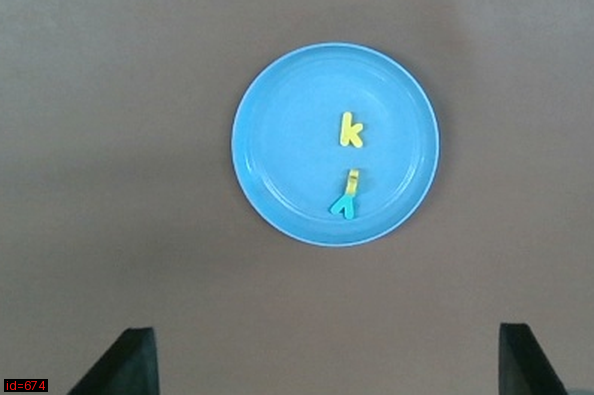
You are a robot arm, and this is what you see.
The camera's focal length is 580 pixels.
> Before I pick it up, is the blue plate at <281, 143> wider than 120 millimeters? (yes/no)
Yes.
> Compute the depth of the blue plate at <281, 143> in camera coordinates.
572 millimeters.
